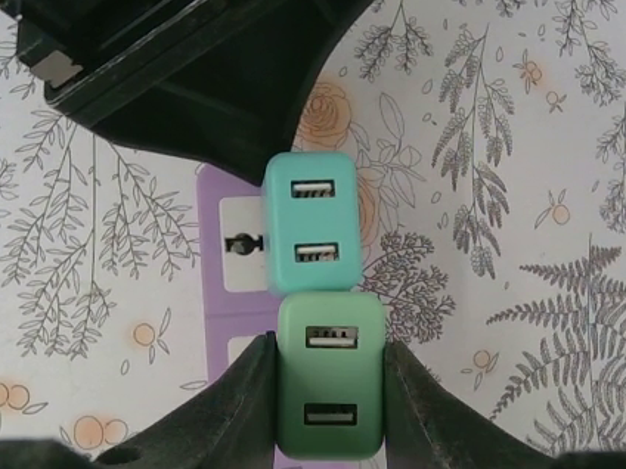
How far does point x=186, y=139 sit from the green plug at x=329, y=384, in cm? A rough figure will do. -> 8 cm.
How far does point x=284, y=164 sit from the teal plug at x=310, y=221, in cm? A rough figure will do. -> 2 cm.
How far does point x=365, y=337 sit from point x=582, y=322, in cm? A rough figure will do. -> 16 cm.
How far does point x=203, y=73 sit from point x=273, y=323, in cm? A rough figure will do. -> 9 cm.
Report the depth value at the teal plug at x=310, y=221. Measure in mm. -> 164 mm.
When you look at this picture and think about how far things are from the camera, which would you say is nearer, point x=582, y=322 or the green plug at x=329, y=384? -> The green plug at x=329, y=384.
